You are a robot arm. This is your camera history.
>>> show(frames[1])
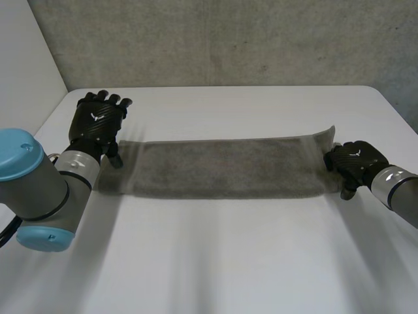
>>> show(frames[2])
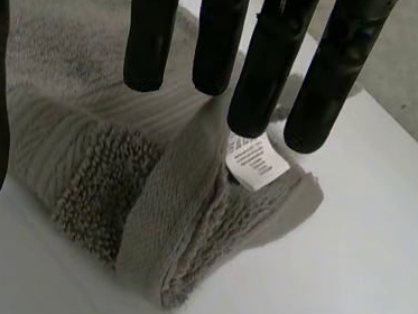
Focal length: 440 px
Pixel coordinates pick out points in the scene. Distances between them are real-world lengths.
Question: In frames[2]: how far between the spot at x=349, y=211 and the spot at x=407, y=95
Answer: 244 mm

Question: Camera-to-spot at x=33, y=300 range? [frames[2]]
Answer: 228 mm

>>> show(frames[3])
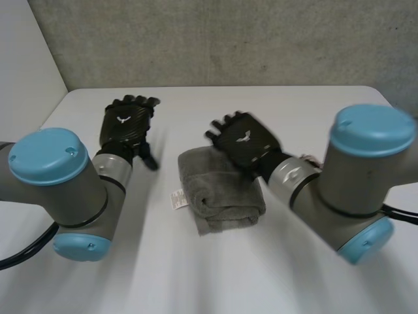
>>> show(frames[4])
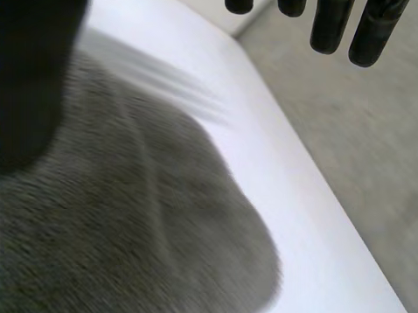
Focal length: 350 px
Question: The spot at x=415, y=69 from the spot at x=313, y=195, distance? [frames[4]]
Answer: 298 mm

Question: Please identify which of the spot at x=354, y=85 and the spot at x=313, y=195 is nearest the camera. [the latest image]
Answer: the spot at x=313, y=195

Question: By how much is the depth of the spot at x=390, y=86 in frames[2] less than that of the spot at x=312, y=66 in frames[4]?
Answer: 147 mm

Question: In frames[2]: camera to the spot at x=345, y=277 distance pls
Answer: 368 mm

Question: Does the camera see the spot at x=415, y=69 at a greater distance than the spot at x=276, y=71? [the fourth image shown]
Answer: no

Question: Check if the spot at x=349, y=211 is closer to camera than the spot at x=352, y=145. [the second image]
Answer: yes

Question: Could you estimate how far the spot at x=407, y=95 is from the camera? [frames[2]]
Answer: 593 mm

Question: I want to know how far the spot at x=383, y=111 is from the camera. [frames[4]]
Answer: 624 mm

